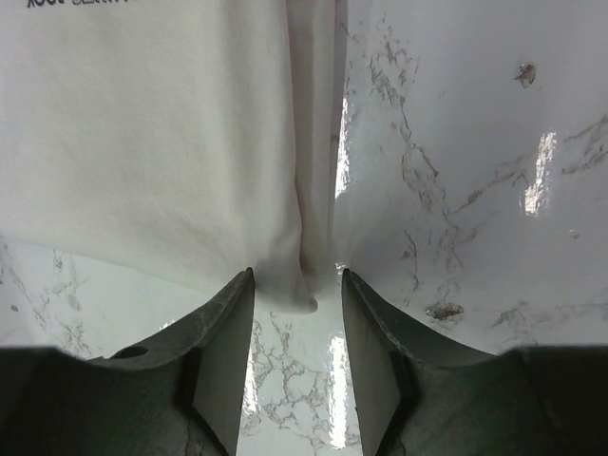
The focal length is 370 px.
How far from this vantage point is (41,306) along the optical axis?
284 millimetres

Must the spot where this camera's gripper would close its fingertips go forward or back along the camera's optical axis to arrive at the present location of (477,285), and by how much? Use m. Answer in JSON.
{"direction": "back", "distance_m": 0.019}

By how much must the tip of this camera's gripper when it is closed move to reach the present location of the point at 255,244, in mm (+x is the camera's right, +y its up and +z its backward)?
(-19, 14, -12)

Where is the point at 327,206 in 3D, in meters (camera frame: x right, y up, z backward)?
(0.010, 0.009, -0.144)

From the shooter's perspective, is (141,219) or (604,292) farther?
(141,219)

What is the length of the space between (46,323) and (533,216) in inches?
13.17

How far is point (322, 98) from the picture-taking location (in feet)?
0.423

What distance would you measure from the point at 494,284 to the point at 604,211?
38 millimetres

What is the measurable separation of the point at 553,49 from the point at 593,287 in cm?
7.2

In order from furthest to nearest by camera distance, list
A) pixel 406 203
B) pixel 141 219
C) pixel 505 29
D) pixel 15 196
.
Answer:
pixel 15 196, pixel 141 219, pixel 406 203, pixel 505 29

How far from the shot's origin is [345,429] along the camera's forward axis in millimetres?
184

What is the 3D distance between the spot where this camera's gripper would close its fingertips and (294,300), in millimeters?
16

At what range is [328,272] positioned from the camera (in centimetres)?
15.5

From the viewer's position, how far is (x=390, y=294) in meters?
0.146

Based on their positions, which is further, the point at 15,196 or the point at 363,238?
the point at 15,196

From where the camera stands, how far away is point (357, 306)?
10.8cm

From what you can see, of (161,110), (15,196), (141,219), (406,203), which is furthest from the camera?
(15,196)

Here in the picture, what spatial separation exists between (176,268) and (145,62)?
98 mm

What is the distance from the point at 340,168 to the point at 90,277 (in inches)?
7.43

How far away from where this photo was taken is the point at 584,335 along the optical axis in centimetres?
12.0

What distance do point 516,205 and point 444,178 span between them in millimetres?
23

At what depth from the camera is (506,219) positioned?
0.387 ft

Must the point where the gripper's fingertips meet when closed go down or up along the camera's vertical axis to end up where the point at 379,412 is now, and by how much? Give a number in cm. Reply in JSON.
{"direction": "down", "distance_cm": 1.8}

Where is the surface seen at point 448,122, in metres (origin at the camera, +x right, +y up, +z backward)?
(0.046, 0.033, -0.115)

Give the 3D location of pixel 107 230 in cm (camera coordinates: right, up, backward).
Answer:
(-10.8, -0.1, -20.5)

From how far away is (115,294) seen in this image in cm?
23.2

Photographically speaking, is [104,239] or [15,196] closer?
[104,239]
